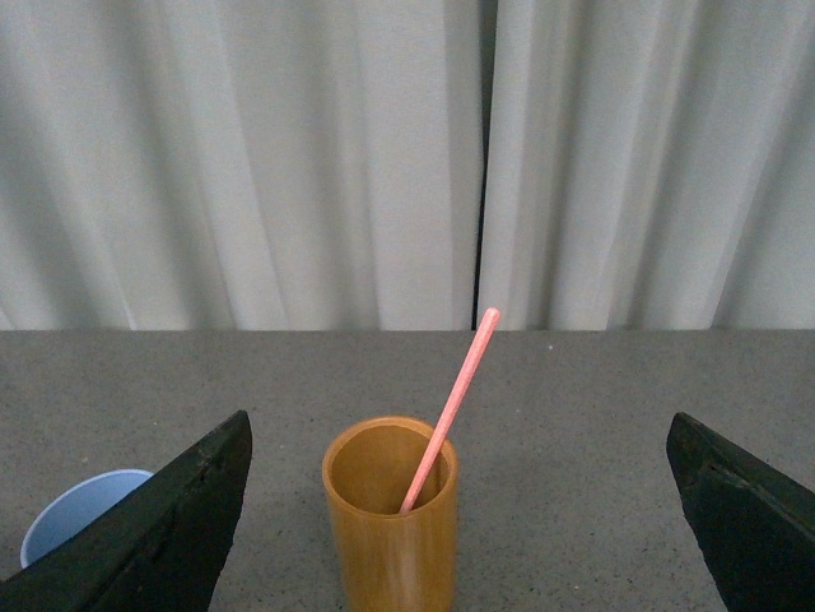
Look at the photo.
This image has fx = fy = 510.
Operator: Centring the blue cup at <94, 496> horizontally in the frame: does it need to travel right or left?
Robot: Right.
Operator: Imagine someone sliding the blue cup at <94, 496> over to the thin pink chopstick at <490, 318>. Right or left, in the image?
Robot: Right.
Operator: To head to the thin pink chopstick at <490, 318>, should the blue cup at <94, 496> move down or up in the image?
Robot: Up.
